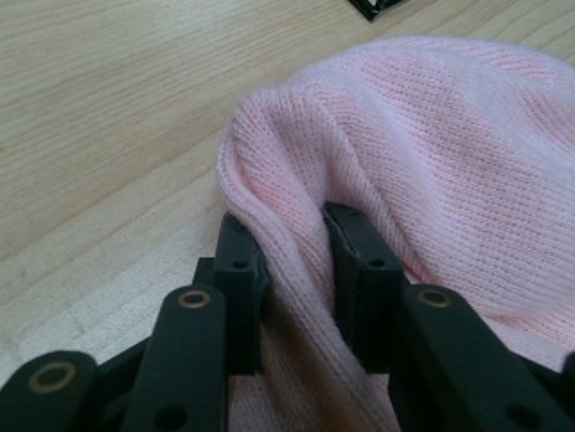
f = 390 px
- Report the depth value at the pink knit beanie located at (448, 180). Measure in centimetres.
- 10.5 centimetres.
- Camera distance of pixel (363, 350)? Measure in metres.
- 0.082 metres.
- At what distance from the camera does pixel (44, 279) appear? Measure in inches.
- 4.1 inches.
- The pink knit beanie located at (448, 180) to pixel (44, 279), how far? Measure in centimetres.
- 11.4 centimetres.
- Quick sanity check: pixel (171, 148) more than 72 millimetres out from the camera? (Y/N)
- Y.
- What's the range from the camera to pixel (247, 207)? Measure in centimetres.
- 9.0 centimetres.
